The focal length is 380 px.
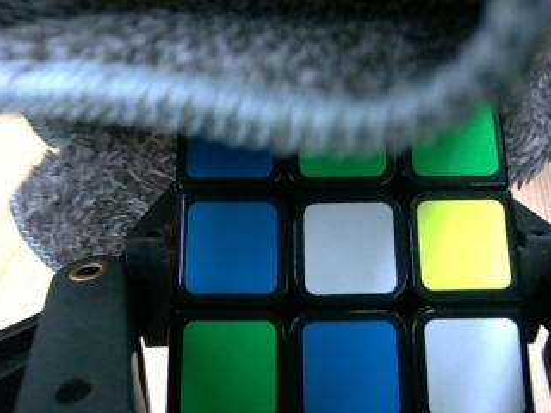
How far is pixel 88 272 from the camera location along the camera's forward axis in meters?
0.08

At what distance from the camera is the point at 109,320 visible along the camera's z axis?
0.06 metres

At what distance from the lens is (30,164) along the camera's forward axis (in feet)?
0.94

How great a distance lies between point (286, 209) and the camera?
7.4cm

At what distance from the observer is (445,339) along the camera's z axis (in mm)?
66

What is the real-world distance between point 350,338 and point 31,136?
0.32 m

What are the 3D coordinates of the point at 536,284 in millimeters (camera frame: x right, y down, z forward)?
(55, 16, 74)

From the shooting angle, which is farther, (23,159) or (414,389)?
(23,159)

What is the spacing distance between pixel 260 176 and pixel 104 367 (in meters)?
0.04

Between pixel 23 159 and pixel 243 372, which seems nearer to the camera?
pixel 243 372

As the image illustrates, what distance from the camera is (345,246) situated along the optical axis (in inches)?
2.76

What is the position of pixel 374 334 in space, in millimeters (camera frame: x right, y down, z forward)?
(18, 24, 68)

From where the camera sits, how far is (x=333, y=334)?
6.9 cm

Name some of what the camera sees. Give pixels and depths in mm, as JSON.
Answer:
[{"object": "cube", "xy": [350, 250], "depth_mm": 70}]

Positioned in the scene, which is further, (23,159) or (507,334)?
(23,159)

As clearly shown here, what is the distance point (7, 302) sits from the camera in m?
0.23

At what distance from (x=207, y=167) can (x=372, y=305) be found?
0.139ft
